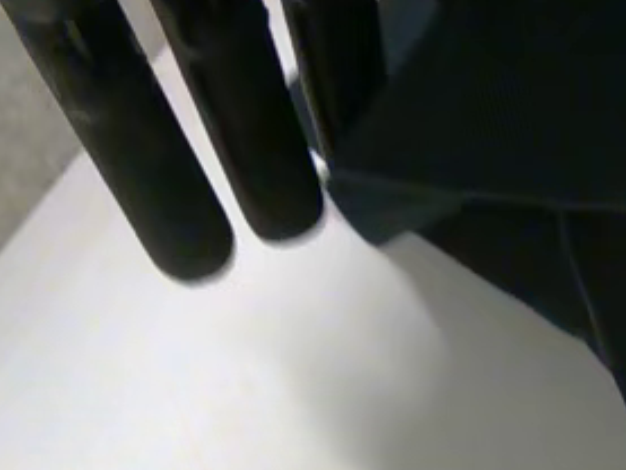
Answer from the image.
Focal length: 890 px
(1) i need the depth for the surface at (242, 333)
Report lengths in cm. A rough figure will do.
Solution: about 32 cm
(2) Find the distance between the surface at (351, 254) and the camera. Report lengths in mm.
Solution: about 302 mm
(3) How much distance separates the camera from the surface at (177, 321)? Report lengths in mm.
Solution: about 362 mm
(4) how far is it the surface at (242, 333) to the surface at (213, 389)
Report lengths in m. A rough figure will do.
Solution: about 0.02 m
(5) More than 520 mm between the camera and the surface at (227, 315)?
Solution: no
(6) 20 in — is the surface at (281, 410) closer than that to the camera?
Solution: yes
